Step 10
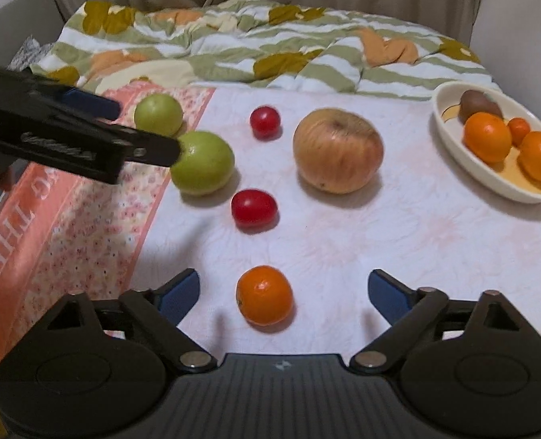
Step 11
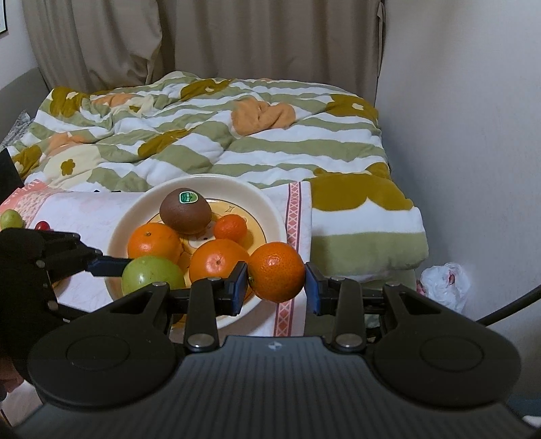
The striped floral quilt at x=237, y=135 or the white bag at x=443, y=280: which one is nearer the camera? the white bag
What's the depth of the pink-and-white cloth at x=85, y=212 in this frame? around 31.1 centimetres
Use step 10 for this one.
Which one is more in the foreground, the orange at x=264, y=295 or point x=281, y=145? the orange at x=264, y=295
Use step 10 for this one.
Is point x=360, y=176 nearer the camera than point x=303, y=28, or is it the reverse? point x=360, y=176
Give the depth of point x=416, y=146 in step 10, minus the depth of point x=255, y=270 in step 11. 14.2 centimetres
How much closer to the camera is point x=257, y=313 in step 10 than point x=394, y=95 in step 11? 71.2 centimetres
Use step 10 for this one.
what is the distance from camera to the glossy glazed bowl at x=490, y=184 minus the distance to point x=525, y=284 around 3.8 centimetres
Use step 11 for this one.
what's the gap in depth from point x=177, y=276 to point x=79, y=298 around 3.0 centimetres
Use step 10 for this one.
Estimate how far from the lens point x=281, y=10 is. around 95.9 centimetres
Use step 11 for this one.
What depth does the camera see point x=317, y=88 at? around 102.1 centimetres
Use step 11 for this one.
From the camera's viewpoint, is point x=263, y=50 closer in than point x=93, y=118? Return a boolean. false
